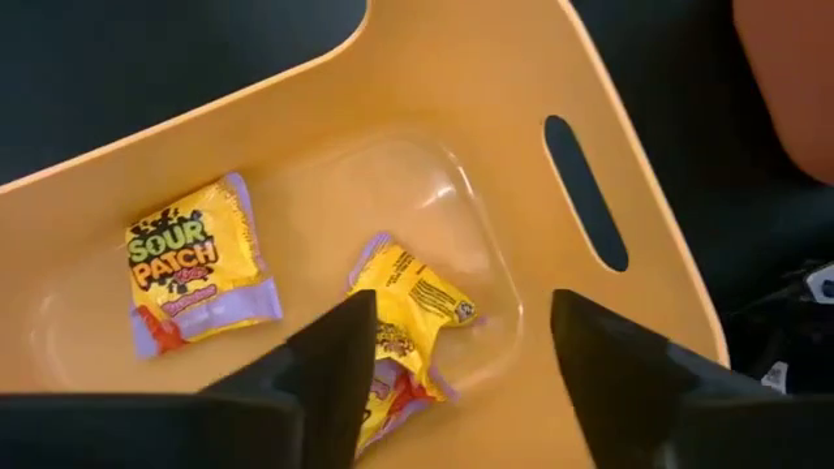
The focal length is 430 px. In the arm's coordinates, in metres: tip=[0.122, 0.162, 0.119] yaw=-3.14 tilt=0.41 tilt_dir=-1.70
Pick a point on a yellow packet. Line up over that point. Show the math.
Yellow packet: at (201, 282)
Where the gripper would land: (430, 281)
Offset right in the image ≈ -0.112 m
Offset up in the image ≈ -0.001 m
Image right, in the arm's axes = (cos(yaw), sin(yaw)) = (cos(-3.14), sin(-3.14)) = (-1.000, -0.002)
Image up, in the arm's axes = (-sin(yaw), cos(yaw)) = (0.002, -1.000)
Move = offset right × image right + offset up × image up = -0.112 × (-1.000, -0.002) + (-0.001) × (0.002, -1.000) = (0.112, 0.001) m
Goal = tip + move = (0.122, 0.162) + (0.112, 0.001) = (0.234, 0.163) m
Length of the move = √(0.112² + 0.001²) = 0.112 m
Lined up before the move (within 0.02 m)? 0.112 ≥ 0.02, so no
